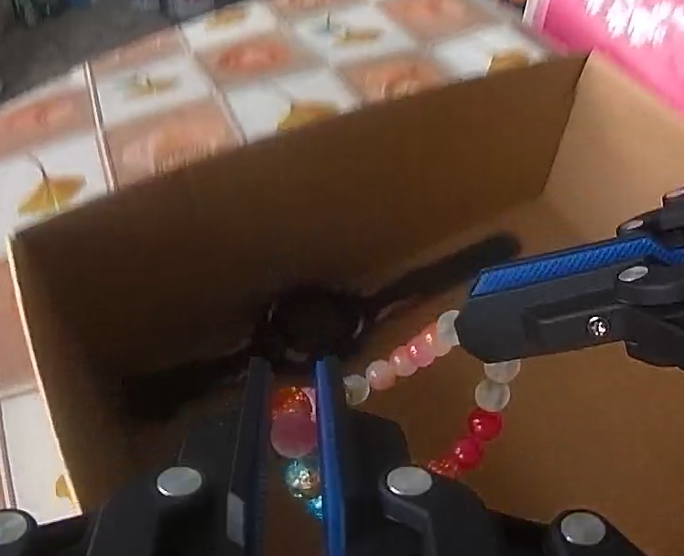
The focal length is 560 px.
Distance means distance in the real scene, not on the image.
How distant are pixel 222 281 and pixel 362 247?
0.076 metres

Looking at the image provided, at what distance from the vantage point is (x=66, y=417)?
0.488 ft

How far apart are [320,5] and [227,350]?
0.399 metres

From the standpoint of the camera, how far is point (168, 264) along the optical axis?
224 millimetres

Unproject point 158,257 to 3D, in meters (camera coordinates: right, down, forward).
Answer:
(-0.074, -0.008, 0.219)

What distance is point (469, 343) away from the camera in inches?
5.26

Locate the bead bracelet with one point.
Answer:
(414, 354)

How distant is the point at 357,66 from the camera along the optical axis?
44.6 centimetres

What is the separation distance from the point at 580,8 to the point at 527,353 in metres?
0.665

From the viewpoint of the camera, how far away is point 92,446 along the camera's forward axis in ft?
0.532

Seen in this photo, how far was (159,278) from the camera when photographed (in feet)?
0.744

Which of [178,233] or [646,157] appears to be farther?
[646,157]

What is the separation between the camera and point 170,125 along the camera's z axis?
0.390 meters

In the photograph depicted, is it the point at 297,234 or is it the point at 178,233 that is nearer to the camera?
the point at 178,233

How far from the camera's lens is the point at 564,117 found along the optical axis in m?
0.300

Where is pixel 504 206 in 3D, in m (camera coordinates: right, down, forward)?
(0.101, -0.043, 0.336)

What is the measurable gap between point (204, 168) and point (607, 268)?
0.481ft

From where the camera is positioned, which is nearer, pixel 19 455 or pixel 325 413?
pixel 325 413
